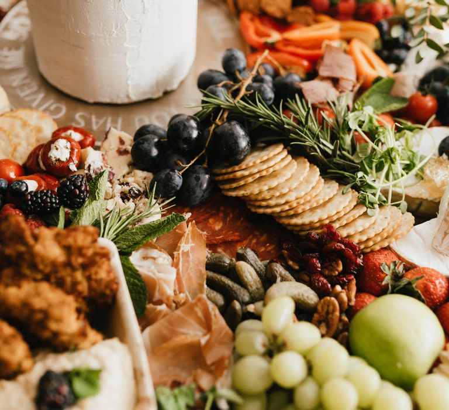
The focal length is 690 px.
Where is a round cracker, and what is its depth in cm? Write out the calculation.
Position in the image: (320, 209)
Edges: (282, 224), (353, 195)
Span in pixels = √((353 − 282)² + (224 − 195)²) = 77 px
Actual span ≈ 5.5 cm
Distance = focal length × actual span / span in pixels = 690 × 5.5 / 77 = 49.3 cm
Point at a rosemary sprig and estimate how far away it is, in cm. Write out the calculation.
Position in the image: (335, 143)
Edges: (203, 97), (417, 174)
Span in pixels = √((417 − 203)² + (174 − 97)²) = 227 px
Actual span ≈ 17.5 cm
Distance = focal length × actual span / span in pixels = 690 × 17.5 / 227 = 53.2 cm
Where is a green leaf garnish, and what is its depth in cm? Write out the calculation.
Position in the image: (147, 232)
Edges: (116, 246), (183, 216)
Span in pixels = √((183 − 116)² + (246 − 216)²) = 73 px
Actual span ≈ 4.9 cm
Distance = focal length × actual span / span in pixels = 690 × 4.9 / 73 = 46.3 cm
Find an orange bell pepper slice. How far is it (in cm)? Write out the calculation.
Position in the image: (282, 60)
Edges: (247, 55), (312, 64)
Span in pixels = √((312 − 247)² + (64 − 55)²) = 66 px
Actual span ≈ 6.2 cm
Distance = focal length × actual span / span in pixels = 690 × 6.2 / 66 = 64.8 cm
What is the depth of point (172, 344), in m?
0.42
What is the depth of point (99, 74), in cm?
57.8
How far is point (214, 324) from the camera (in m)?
0.43
